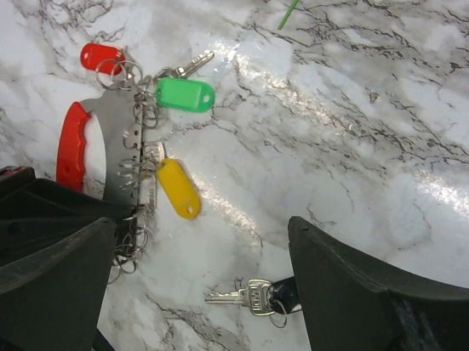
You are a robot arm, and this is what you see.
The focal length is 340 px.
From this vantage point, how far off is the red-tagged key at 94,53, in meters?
0.281 meters
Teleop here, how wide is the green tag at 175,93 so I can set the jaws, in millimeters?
21 millimeters
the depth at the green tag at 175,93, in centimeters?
24.6 centimeters
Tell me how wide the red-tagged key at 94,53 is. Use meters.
0.022 meters
